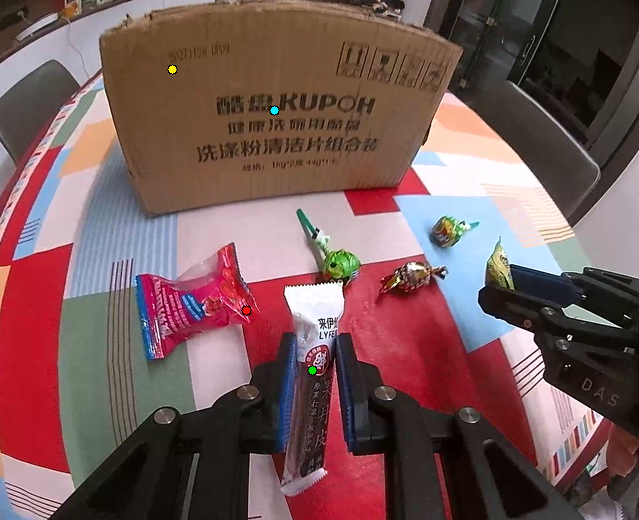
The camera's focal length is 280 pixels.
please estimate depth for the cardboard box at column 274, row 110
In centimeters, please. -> 15.1 cm
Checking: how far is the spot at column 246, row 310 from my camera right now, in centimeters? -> 15.1 cm
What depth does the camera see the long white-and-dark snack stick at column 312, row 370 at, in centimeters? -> 10.3 cm
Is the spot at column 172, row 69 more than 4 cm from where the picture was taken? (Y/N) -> Y
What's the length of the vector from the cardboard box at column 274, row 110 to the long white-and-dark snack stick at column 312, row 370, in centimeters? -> 14.6 cm
